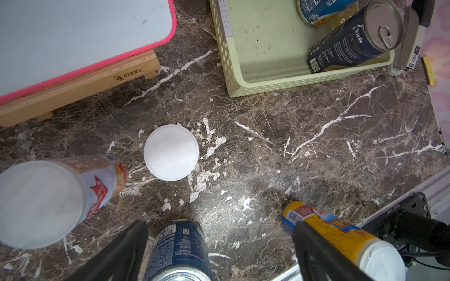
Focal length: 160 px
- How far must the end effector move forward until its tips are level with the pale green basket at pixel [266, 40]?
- approximately 29.4cm
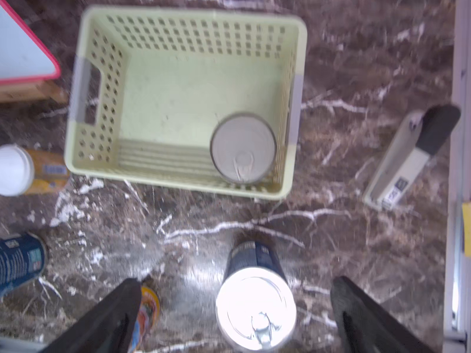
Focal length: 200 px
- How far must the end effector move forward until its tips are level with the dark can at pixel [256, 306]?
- approximately 7.1cm
